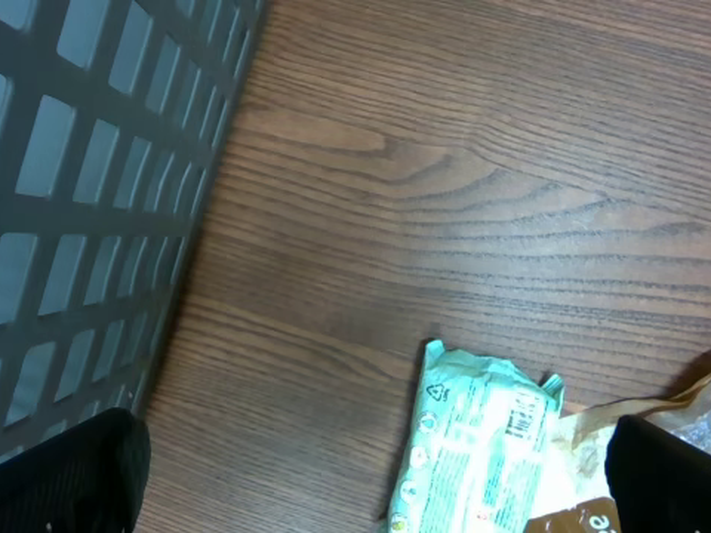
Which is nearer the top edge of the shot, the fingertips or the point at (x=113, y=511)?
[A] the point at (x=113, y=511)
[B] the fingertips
B
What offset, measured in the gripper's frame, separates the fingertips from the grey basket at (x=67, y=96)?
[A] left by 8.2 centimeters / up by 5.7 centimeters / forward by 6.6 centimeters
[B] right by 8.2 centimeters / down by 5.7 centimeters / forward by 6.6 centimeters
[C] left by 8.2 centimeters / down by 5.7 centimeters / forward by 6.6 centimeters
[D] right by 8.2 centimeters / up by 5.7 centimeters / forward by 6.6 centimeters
A
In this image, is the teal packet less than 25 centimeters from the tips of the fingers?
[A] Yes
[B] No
A
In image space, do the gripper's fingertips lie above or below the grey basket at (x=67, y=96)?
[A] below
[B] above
A
